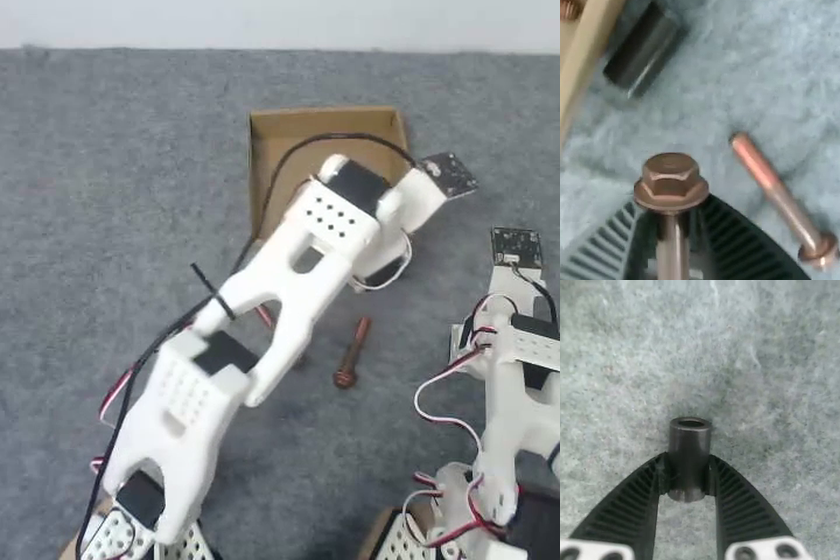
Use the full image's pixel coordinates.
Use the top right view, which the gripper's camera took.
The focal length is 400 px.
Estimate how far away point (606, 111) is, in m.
0.17
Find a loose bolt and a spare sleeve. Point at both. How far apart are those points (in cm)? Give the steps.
Loose bolt: pixel (776, 196), depth: about 18.4 cm
Spare sleeve: pixel (642, 51), depth: about 15.0 cm
Difference across the image: about 8.1 cm
Depth difference = 18.4 - 15.0 = 3.4 cm
Total distance = sqrt(difference across the image^2 + depth difference^2) = sqrt(8.1^2 + 3.4^2) = 8.8 cm
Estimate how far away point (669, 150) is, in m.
0.18
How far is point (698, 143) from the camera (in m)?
0.18
